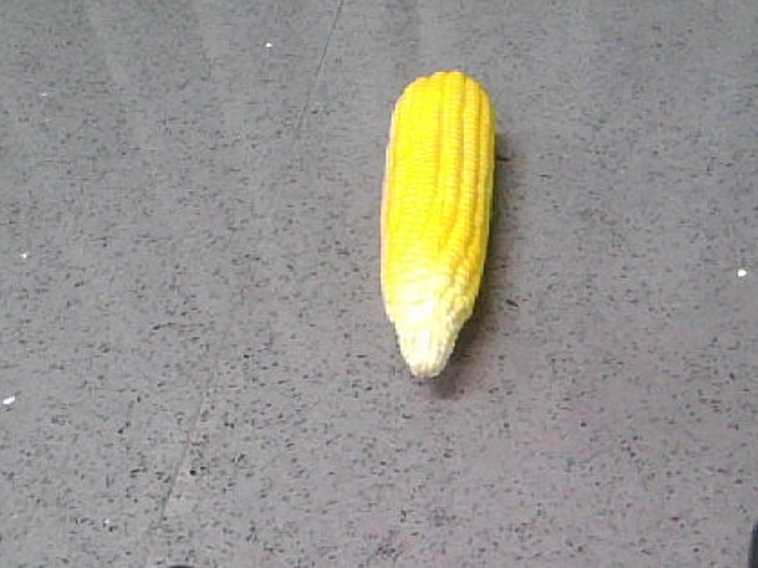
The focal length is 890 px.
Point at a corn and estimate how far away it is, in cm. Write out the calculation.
Pixel: (441, 150)
Endpoints: (380, 219), (488, 228)
Apparent size = √((488 - 380)² + (228 - 219)²) = 108 px
Physical size ≈ 4.6 cm
Distance = focal length · physical size / apparent size = 890 · 4.6 / 108 = 37.9 cm
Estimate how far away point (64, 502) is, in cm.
33.0
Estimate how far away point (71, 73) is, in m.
0.529
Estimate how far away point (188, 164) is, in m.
0.467
